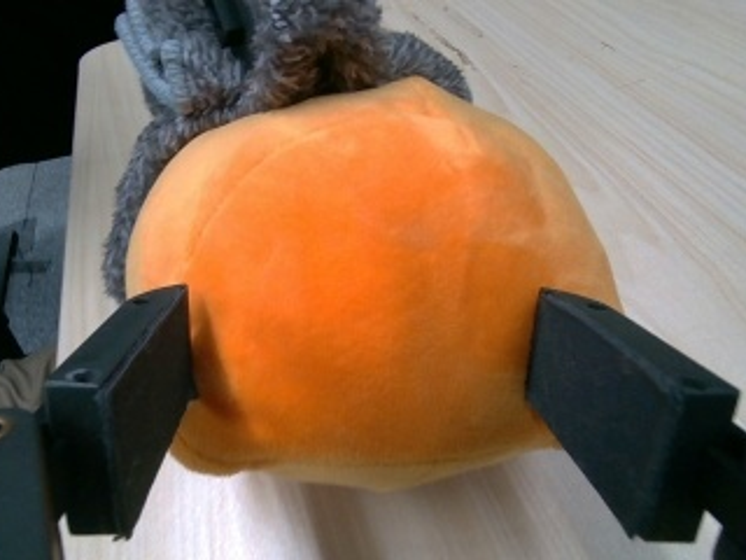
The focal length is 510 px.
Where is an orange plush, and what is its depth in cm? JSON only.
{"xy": [362, 220], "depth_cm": 8.5}
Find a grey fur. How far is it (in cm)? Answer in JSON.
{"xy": [325, 52], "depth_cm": 10.2}
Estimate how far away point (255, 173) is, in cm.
8.9
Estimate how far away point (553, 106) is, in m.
0.284
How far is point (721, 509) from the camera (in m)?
0.062
